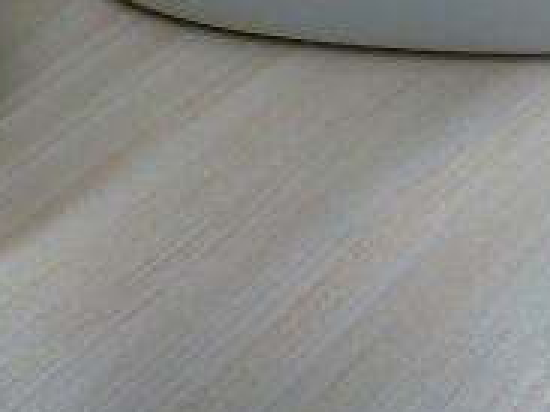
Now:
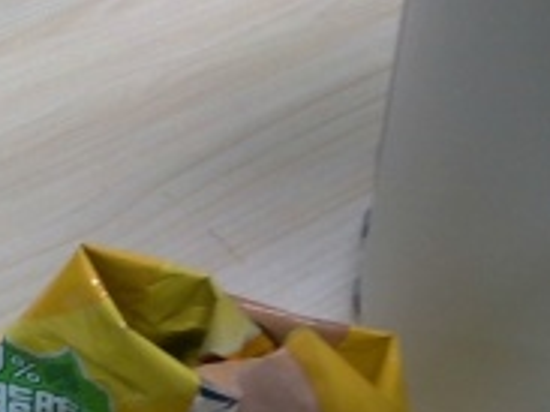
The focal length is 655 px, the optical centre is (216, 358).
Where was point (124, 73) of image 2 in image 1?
out of view
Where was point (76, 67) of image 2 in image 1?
out of view
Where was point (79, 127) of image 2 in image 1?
out of view
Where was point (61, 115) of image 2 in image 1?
out of view
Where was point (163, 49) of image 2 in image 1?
out of view
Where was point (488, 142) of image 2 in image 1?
out of view
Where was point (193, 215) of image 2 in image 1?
out of view
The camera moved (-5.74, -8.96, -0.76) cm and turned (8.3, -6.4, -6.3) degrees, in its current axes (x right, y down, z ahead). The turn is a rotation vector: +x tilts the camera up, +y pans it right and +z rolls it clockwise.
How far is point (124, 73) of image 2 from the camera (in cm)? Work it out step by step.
In image 1: out of view, so can't triangulate
Depth ≈ 27.7 cm
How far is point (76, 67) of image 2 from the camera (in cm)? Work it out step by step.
In image 1: out of view, so can't triangulate
Depth ≈ 28.1 cm
